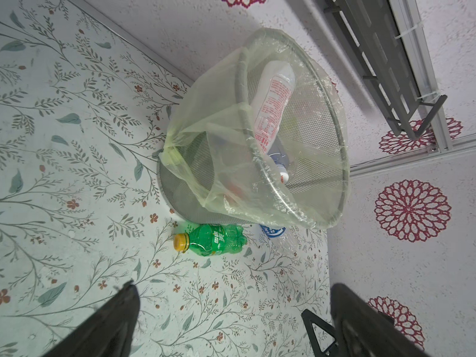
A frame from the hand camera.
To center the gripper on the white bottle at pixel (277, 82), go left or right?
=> Right.
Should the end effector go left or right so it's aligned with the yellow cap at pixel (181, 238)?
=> Left.
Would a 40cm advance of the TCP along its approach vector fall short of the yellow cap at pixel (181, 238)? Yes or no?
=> No.
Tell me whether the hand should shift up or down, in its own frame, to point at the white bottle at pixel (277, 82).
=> Up.
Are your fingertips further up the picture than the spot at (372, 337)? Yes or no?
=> Yes.
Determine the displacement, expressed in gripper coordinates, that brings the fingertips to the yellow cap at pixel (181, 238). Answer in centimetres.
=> Left by 10.9cm, then down by 17.2cm, then forward by 22.6cm.
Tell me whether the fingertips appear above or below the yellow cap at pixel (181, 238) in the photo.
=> Below.
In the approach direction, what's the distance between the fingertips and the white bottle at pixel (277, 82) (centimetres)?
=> 27.8cm.
